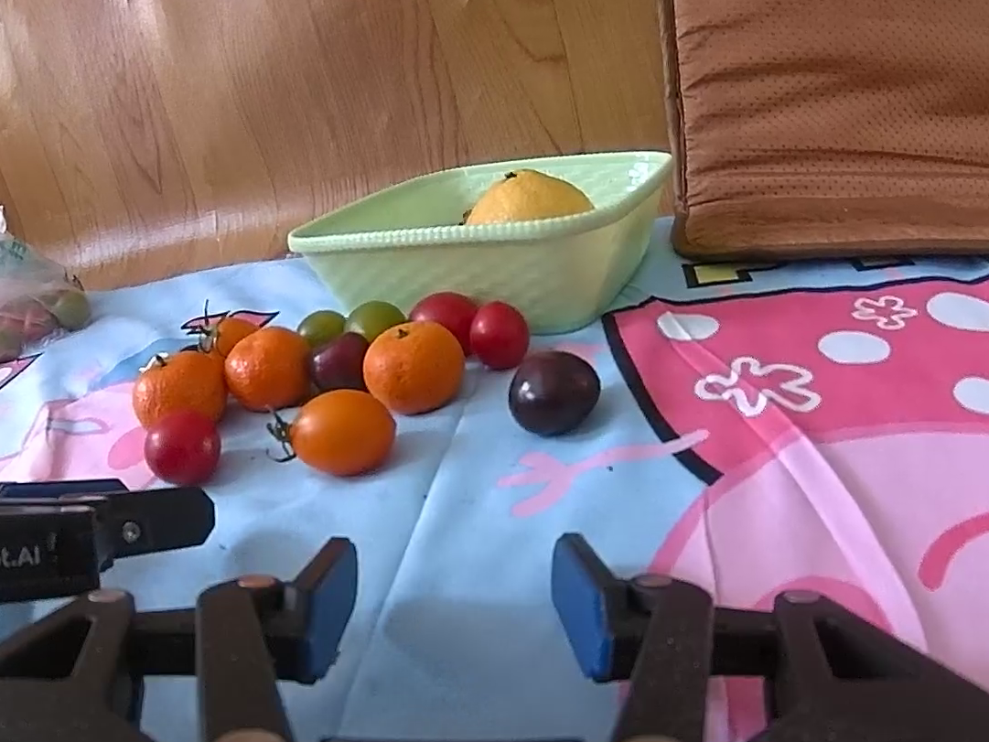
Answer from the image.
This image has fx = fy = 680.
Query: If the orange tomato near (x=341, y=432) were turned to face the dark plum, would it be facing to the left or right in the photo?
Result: Right
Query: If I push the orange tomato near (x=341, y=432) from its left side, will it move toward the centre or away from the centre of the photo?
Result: Toward the centre
